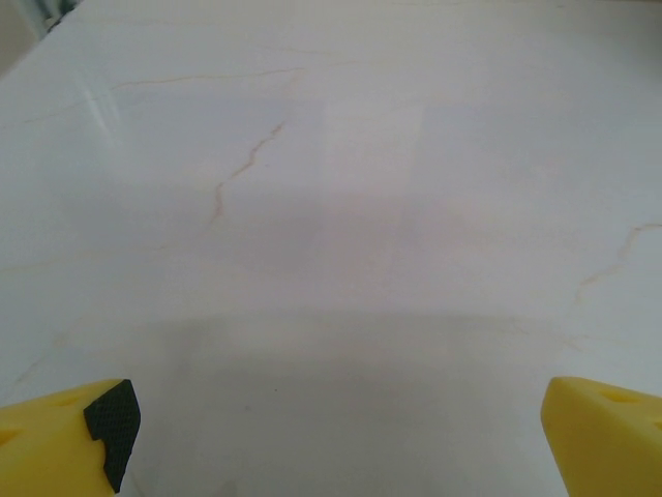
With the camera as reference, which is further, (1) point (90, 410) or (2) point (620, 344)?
(2) point (620, 344)

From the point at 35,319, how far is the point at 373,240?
0.154 m

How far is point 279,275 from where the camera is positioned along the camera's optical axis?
0.187 m

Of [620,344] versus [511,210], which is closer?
[620,344]

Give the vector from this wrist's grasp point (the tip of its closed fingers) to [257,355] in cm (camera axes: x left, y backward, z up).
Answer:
(3.2, -7.0, -0.9)

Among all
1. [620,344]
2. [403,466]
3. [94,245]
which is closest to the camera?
[403,466]

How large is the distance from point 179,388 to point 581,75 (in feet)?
1.104

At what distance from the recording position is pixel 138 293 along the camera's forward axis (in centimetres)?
18.0

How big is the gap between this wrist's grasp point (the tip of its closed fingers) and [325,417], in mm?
63

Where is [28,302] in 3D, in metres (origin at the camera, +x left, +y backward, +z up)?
(0.133, -0.176, -0.024)

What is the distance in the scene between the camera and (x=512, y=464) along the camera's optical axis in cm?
14.1

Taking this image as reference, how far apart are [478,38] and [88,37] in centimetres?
31.5

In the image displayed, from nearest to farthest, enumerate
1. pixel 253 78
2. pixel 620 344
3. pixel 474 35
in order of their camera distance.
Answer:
pixel 620 344
pixel 253 78
pixel 474 35

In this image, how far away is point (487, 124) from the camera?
0.854ft

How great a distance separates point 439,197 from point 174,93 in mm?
191

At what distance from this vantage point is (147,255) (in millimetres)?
193

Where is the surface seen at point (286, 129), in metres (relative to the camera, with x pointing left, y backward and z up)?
(0.028, -0.253, 0.073)

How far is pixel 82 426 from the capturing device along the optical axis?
0.248ft

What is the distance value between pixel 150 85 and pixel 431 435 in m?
0.278

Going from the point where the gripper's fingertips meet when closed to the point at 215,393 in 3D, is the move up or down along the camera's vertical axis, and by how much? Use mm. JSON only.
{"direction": "down", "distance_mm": 21}

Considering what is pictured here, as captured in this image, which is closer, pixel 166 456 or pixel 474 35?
pixel 166 456

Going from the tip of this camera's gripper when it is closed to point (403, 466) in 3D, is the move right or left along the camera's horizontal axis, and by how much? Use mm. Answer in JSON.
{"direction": "right", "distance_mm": 23}

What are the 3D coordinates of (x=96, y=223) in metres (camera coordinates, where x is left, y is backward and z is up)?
(0.119, -0.205, 0.012)

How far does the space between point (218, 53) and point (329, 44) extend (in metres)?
0.086

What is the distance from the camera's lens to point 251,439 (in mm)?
145

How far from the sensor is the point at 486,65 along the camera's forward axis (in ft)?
1.000

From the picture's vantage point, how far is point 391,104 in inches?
10.72
